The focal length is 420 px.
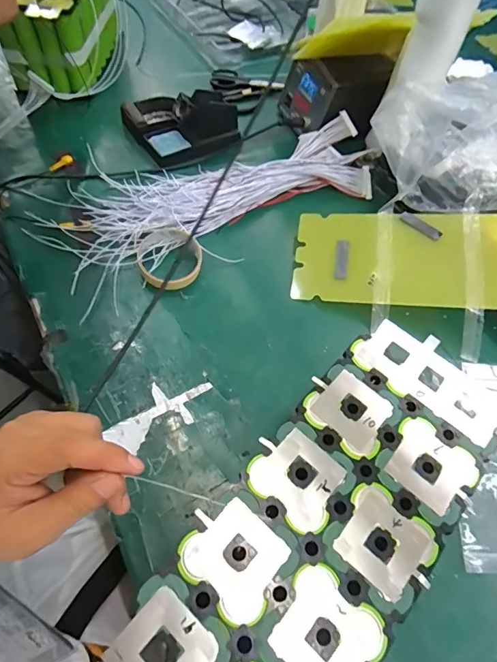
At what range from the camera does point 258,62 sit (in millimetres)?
885

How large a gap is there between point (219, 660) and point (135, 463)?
0.12m

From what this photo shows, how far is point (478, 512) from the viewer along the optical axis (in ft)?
1.39

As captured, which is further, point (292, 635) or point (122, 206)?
point (122, 206)

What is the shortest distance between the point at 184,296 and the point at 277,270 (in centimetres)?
13.3

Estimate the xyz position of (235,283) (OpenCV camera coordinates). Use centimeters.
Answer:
(-1.8, -6.4, 56.7)

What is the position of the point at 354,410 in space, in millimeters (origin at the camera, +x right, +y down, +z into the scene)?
(85, 63, 340)

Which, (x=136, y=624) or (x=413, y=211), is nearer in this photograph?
(x=136, y=624)

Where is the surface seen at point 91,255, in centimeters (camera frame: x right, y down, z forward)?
(-20.3, -9.8, 54.8)

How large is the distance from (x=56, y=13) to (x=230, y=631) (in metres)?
0.84

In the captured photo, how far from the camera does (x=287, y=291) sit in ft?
1.85

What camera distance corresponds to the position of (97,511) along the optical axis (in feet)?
1.86

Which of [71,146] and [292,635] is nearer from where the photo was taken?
[292,635]

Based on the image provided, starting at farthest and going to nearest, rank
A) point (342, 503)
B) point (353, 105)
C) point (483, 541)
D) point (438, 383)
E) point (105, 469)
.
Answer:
1. point (353, 105)
2. point (483, 541)
3. point (438, 383)
4. point (342, 503)
5. point (105, 469)

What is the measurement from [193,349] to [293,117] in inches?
17.37

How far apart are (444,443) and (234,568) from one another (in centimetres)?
18.5

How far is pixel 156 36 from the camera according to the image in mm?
978

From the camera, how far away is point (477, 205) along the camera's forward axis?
561 millimetres

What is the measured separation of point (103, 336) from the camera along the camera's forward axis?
1.625ft

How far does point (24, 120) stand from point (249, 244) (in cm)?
43.6

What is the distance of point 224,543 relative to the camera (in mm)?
280

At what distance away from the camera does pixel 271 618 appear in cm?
26.1

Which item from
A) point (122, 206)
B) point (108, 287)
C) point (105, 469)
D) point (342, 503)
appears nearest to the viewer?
point (105, 469)
